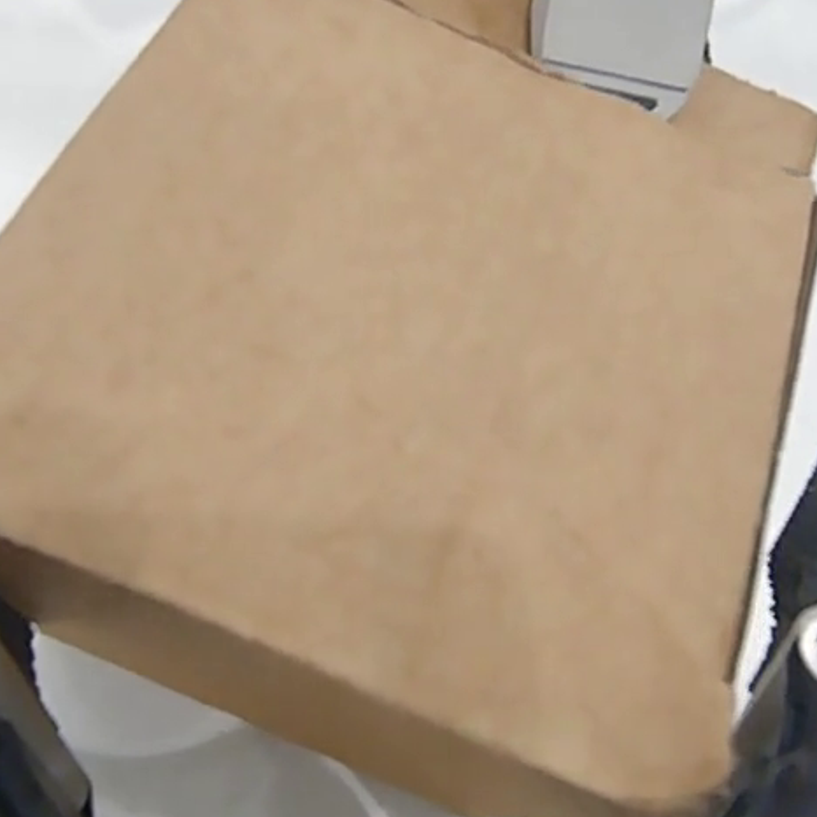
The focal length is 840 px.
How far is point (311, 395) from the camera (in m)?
0.08
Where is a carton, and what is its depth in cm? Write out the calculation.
Location: (377, 358)
Endpoints: (34, 188), (759, 525)
Apparent size = √((759 - 34)² + (525 - 188)²) = 799 px
Real size ≈ 8.4 cm
Distance = focal length × real size / apparent size = 840 × 8.4 / 799 = 8.8 cm
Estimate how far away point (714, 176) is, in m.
0.11
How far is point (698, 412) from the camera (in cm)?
9.2
